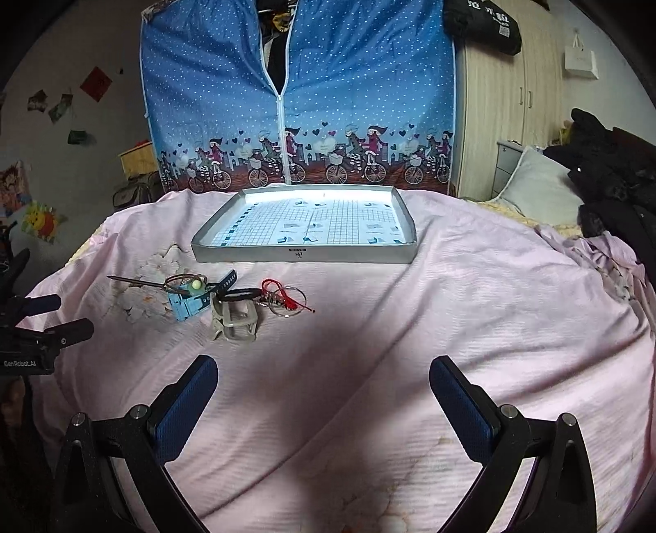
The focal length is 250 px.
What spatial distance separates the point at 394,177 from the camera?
3.423 ft

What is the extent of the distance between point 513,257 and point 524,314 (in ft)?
0.429

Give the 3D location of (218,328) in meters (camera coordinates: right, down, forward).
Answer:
(-0.113, 0.046, 0.251)

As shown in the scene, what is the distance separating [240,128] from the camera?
3.066ft

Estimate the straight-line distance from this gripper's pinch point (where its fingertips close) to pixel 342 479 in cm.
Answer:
9.8

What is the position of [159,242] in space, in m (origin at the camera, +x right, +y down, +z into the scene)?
(-0.326, -0.085, 0.418)

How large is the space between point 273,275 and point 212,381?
0.251m

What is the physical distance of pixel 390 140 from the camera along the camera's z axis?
92.3 cm

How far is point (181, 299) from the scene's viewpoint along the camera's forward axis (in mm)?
277

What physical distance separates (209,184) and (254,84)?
0.554 m

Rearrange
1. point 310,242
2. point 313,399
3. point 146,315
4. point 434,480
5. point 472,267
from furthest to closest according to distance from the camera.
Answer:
point 310,242
point 472,267
point 146,315
point 313,399
point 434,480

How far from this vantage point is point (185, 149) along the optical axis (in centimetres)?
100.1

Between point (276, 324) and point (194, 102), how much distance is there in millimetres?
1226

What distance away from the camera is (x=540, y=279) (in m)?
0.277

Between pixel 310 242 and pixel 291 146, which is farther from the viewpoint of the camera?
pixel 291 146

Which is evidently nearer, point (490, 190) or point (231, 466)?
point (231, 466)

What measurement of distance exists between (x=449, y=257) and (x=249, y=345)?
0.973 ft

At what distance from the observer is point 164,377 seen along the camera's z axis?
0.190 meters

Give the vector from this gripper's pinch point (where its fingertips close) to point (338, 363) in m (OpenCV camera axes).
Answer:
(0.011, 0.034, 0.092)

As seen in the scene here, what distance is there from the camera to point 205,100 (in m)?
0.844

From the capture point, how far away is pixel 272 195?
1.784ft

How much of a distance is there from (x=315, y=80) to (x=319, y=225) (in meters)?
0.837

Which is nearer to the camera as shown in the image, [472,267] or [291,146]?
[472,267]

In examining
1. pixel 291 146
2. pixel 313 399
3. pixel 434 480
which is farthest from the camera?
pixel 291 146

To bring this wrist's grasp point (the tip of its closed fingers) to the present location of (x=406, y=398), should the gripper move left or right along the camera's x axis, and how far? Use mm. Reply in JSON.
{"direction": "right", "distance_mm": 65}

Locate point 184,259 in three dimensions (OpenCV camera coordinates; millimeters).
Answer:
(-238, -45, 382)

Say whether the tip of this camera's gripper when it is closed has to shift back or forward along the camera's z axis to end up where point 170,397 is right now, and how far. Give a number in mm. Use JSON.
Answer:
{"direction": "back", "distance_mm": 61}
